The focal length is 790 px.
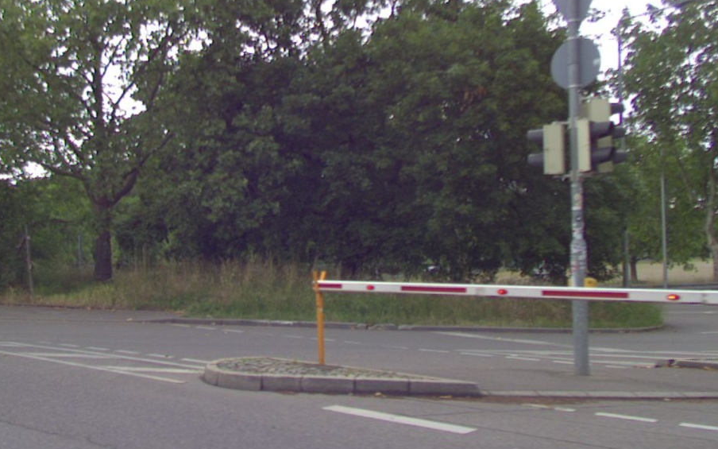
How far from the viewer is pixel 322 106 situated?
1937 cm

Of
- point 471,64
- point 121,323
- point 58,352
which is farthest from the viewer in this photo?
point 471,64

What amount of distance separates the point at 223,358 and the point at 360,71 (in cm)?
1134

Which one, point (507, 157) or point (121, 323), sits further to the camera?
point (507, 157)

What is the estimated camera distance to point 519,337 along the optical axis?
16.4 metres

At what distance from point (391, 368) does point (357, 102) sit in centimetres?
1045

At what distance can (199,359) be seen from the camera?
10967mm

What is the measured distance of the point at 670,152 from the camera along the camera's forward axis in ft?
133

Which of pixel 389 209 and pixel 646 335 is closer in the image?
pixel 646 335

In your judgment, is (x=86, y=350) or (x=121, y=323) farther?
(x=121, y=323)

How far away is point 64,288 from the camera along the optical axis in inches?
848

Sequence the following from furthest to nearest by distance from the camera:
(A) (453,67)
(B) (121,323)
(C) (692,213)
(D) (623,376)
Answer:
(C) (692,213), (A) (453,67), (B) (121,323), (D) (623,376)

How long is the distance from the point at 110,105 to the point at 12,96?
3706mm

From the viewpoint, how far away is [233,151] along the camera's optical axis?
19555mm

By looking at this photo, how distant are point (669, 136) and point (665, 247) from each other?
5.32 m

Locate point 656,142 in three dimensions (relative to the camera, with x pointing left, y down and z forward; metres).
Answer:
(-13.46, -3.67, 39.62)

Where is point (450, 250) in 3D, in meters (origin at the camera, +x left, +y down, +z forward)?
(-2.14, 0.63, 20.04)

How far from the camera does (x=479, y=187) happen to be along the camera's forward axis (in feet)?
63.9

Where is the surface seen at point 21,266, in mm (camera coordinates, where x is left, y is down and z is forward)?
(8765, 1070, 19522)

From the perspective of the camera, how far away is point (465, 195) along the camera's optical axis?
18.8m

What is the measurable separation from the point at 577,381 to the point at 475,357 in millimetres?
2728

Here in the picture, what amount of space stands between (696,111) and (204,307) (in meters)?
30.3

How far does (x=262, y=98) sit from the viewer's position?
64.9 ft
